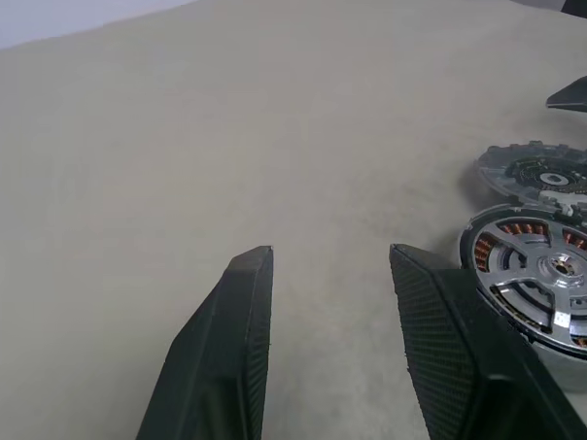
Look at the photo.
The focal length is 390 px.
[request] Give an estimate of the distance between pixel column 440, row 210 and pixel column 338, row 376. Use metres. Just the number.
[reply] 0.122
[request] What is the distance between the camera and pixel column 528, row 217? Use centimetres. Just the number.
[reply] 18.4
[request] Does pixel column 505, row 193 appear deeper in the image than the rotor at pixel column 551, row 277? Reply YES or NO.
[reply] YES.
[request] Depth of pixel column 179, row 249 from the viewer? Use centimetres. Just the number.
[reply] 20.9
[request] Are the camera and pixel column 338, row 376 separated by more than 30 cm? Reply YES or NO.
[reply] NO.
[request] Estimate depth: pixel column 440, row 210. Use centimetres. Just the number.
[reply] 22.9
